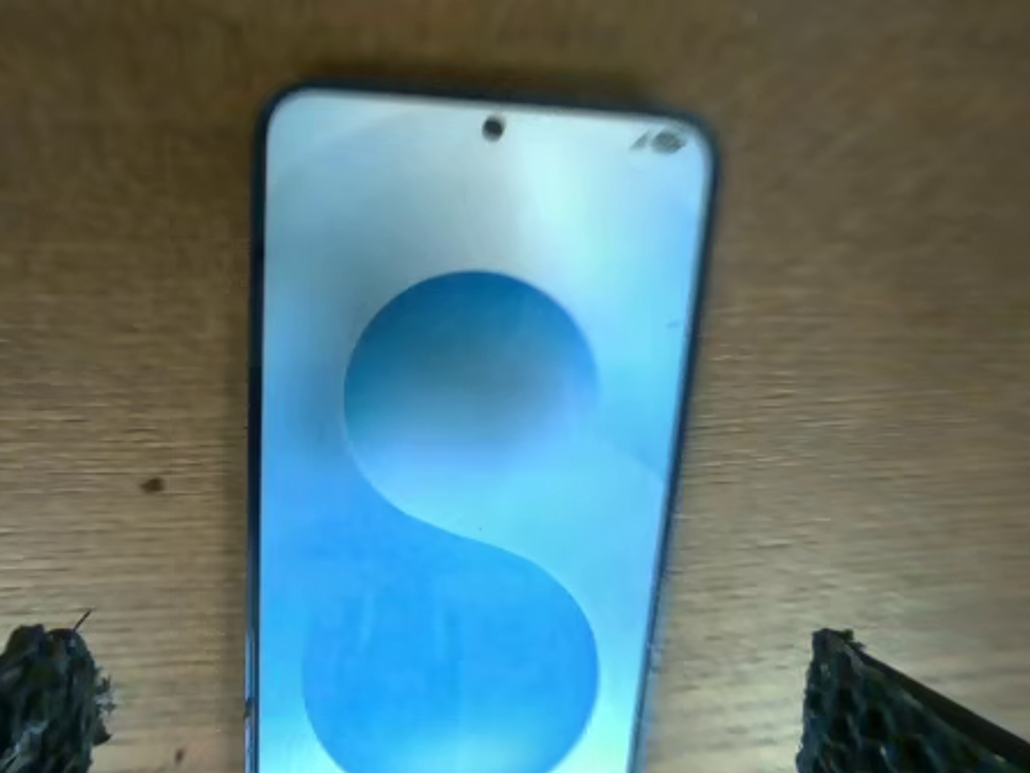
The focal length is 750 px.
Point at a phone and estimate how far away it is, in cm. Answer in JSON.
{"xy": [480, 228], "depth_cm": 12.2}
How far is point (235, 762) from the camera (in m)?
0.150
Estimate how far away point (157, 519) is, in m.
0.138
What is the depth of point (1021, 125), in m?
0.133
